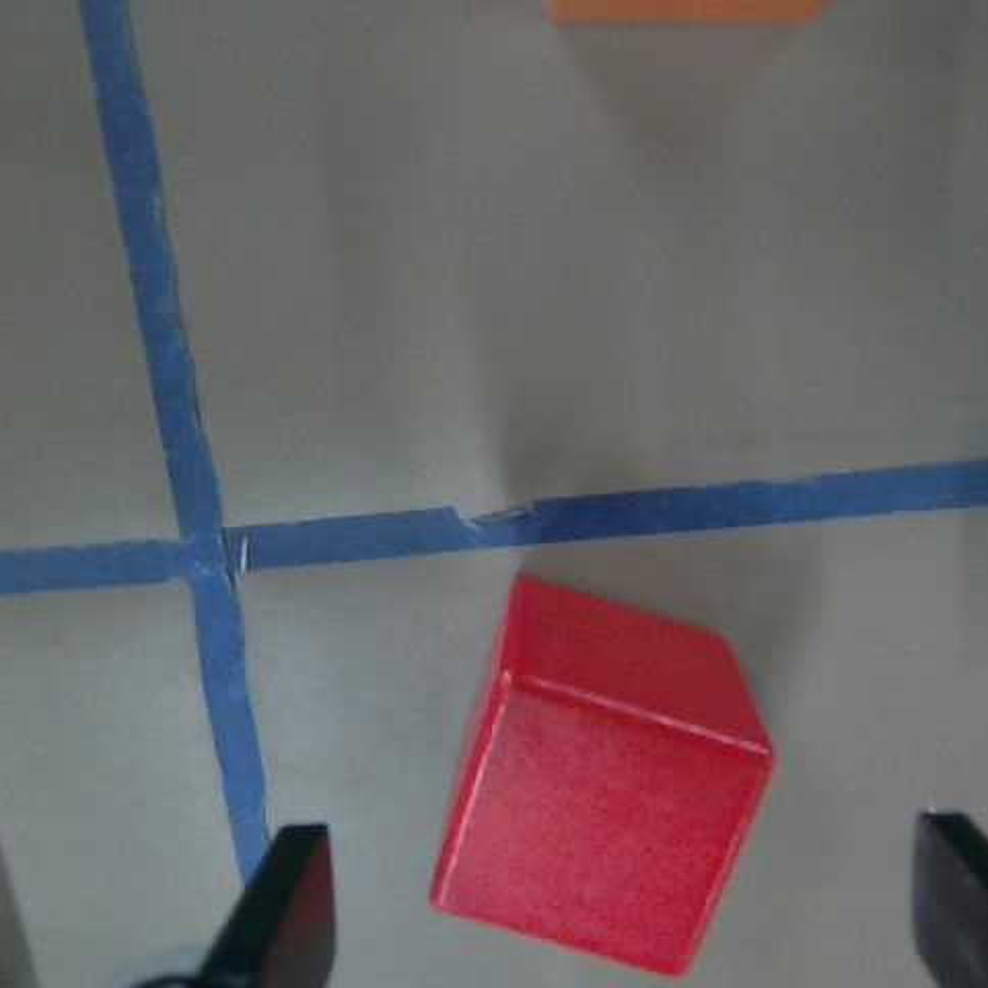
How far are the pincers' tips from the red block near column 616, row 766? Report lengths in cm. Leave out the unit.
1.2
